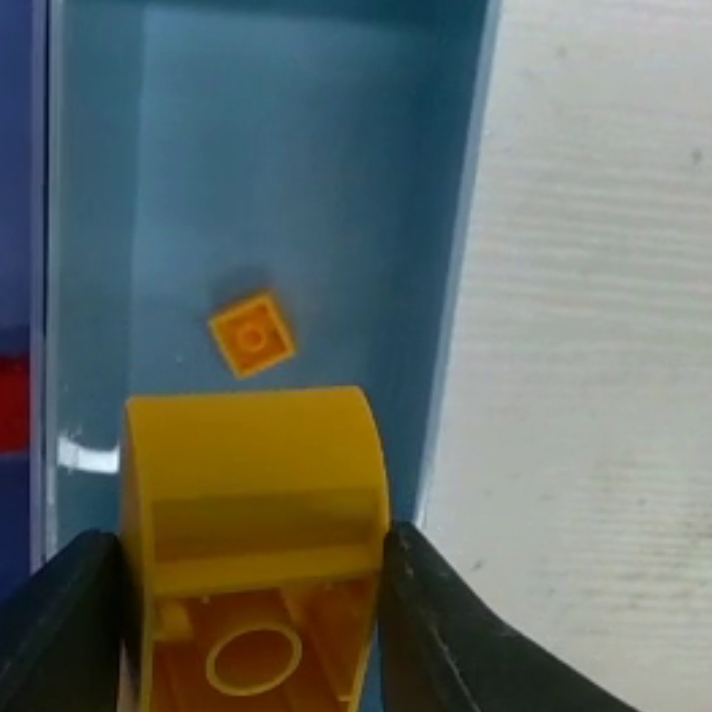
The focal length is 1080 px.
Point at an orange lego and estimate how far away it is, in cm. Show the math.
Pixel: (251, 332)
Edges: (237, 303), (268, 366)
Span in the image = √((268 − 237)² + (366 − 303)²) = 70 px
Real span ≈ 1.7 cm
Depth = focal length × real span / span in the image = 1080 × 1.7 / 70 = 26.2 cm
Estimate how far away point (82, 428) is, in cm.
22.6
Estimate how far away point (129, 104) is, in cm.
23.9
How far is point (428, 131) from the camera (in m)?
0.246
